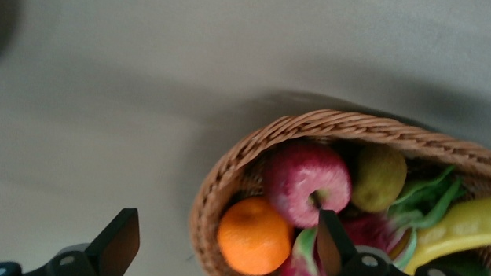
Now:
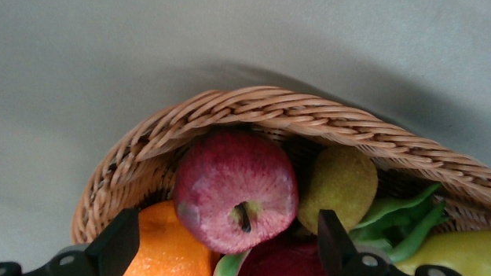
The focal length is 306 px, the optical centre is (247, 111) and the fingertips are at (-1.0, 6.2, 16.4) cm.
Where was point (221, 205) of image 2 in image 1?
[301, 194]
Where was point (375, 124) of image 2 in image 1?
[400, 127]
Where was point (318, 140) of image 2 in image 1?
[357, 141]
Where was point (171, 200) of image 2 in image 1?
[253, 197]
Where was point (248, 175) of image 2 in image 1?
[318, 172]
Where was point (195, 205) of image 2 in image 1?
[284, 196]
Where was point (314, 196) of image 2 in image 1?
[362, 182]
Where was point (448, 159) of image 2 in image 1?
[457, 146]
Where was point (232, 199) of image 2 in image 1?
[308, 189]
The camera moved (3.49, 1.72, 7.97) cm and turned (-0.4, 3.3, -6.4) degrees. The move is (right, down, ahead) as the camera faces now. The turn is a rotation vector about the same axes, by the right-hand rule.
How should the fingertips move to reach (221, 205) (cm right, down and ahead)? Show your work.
Same point in image 1: (301, 194)
Lens distortion: small
Without the rotation = (301, 194) rotated by (0.4, -3.3, 6.4) degrees = (274, 196)
Disparity in x = 274 - 221 = 53 px
Pixels from centre = 274 - 247 = 27 px
Depth = (focal length · move right - pixels from centre · move ahead) / disparity = (306 · 3.49 - 27 · 7.97) / 53 = (1067.94 - 215.19) / 53 = 852.75 / 53 = 16.1 cm
Right of the camera = (x - centre x) · depth / focal length = (221 - 247) · 16.1 / 306 = -1.4 cm
Down from the camera = (y - centre y) · depth / focal length = (205 - 111) · 16.1 / 306 = 4.9 cm
Offset = (right, down, depth) - fingertips = (-1.4, 4.9, 16.1) - (-1.0, 6.2, 16.4) = (-0.4, -1.3, -0.3) cm
Between the fingers? maybe
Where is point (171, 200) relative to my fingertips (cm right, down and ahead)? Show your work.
Same point in image 1: (253, 197)
Lens distortion: small
Without the rotation = (253, 197) rotated by (0.4, -3.3, 6.4) degrees = (226, 194)
Disparity in x = 226 - 171 = 55 px
Pixels from centre = 226 - 247 = -21 px
Depth = (focal length · move right - pixels from centre · move ahead) / disparity = (306 · 3.49 - (-21) · 7.97) / 55 = (1067.94 - (-167.37)) / 55 = 1235.31 / 55 = 22.5 cm
Right of the camera = (x - centre x) · depth / focal length = (171 - 247) · 22.5 / 306 = -5.6 cm
Down from the camera = (y - centre y) · depth / focal length = (200 - 111) · 22.5 / 306 = 6.5 cm
Offset = (right, down, depth) - fingertips = (-5.6, 6.5, 22.5) - (-1.0, 6.2, 16.4) = (-4.6, 0.3, 6.1) cm
Between the fingers? no
